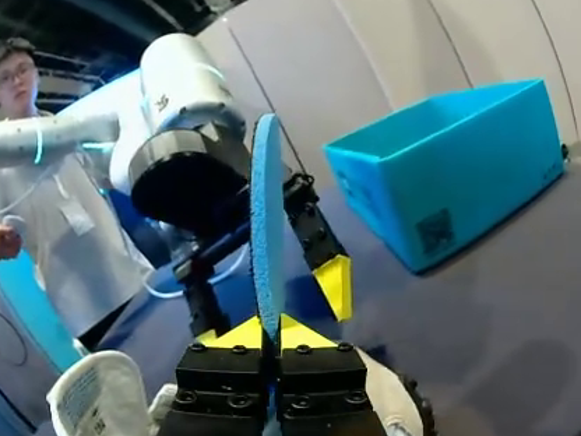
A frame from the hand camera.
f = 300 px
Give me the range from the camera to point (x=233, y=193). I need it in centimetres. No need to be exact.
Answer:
21 cm
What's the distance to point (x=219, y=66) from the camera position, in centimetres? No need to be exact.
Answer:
173 cm
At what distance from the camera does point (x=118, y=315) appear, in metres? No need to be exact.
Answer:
0.74 m
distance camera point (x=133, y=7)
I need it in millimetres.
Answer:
3755 mm
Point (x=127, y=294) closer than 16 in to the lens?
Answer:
no
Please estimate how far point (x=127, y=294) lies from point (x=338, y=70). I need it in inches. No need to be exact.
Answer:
62 in
